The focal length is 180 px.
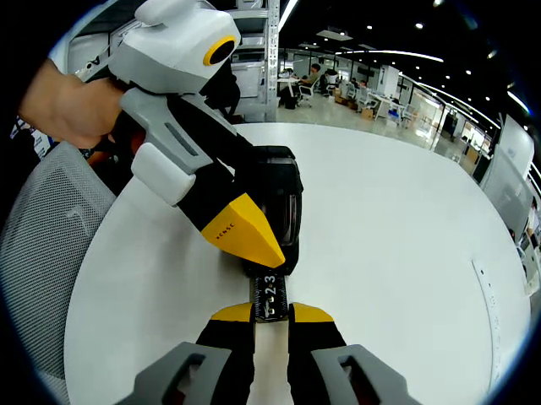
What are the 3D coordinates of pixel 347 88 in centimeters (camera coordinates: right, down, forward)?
(209.7, -359.0, 374.8)

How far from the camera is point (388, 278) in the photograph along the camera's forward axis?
14.6 centimetres

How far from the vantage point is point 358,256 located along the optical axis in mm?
166

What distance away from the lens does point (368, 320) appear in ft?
0.39

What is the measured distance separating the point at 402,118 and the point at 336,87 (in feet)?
7.04

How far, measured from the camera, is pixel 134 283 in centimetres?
13.3

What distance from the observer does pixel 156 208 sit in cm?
20.9

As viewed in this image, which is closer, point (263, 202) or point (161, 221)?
point (263, 202)

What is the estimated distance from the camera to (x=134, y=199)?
22.2cm

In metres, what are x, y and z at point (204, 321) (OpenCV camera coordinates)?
(-0.054, 0.086, 0.120)

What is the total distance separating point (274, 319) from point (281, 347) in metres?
0.03

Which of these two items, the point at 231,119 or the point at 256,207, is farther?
the point at 231,119

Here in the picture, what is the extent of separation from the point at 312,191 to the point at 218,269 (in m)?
0.16

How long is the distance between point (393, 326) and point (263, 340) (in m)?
0.12

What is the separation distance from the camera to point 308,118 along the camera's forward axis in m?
2.96

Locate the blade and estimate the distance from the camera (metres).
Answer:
[269, 295], 0.116 metres

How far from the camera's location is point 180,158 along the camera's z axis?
0.08 meters

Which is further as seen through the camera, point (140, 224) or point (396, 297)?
point (140, 224)
